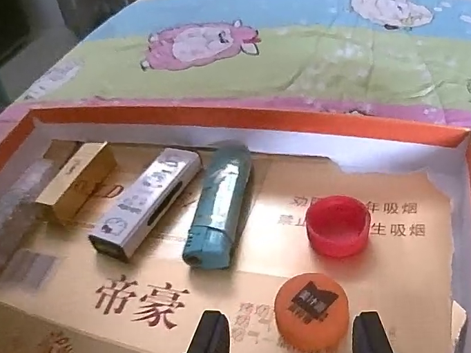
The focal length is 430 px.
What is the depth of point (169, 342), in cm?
17.3
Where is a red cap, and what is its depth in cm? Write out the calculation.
Pixel: (338, 221)
Edges: (306, 226), (369, 226)
Apparent size = 369 - 306 = 63 px
Actual size ≈ 3.0 cm
Depth = focal length * actual size / apparent size = 430 * 3.0 / 63 = 20.5 cm
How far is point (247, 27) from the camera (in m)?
0.395
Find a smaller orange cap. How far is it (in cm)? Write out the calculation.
Pixel: (311, 302)
Edges: (311, 273), (311, 351)
Apparent size = 351 - 273 = 78 px
Actual size ≈ 3.2 cm
Depth = focal length * actual size / apparent size = 430 * 3.2 / 78 = 17.6 cm
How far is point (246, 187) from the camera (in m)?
0.234
